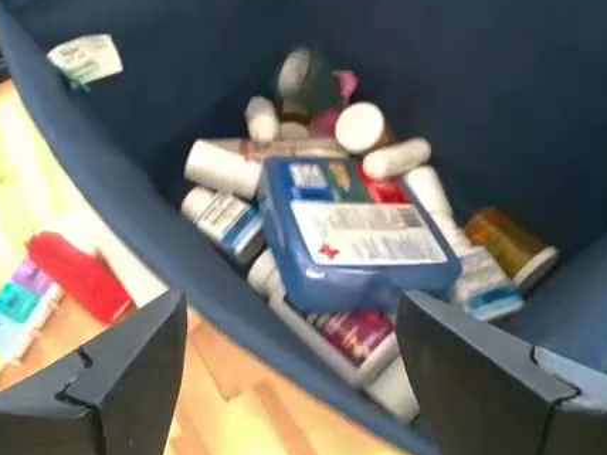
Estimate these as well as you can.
Between pixel (492, 444) and pixel (416, 264), the one that lies farther from the camera is pixel (416, 264).
distance from pixel (471, 131) to the blue red-cross pouch at (353, 238) is roughly fifteen centimetres
Along the camera's viewing axis, the blue red-cross pouch at (353, 238) is thirty-six centimetres out.
